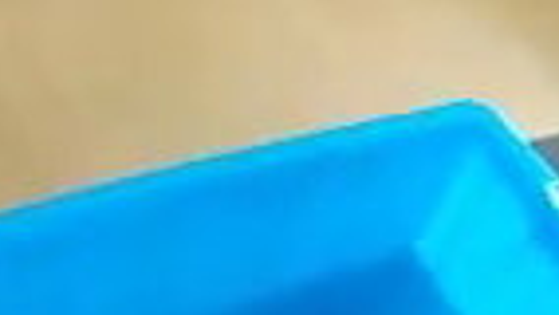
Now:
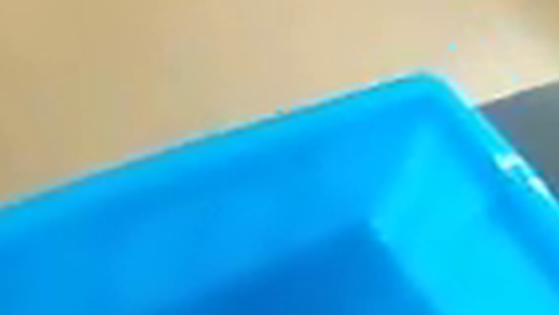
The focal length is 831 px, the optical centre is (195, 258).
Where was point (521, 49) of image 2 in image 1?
[556, 108]
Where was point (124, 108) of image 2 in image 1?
[157, 149]
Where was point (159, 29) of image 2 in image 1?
[196, 73]
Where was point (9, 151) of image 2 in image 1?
[42, 184]
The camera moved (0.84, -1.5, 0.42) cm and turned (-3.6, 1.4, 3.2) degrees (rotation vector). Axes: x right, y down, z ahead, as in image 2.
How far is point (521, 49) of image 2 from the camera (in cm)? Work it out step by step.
Same point in image 1: (556, 108)
Lens distortion: too large to triangulate
Estimated depth ~ 154.0 cm
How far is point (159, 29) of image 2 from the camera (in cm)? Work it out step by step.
Same point in image 1: (196, 73)
Lens distortion: too large to triangulate
Estimated depth ~ 141.2 cm
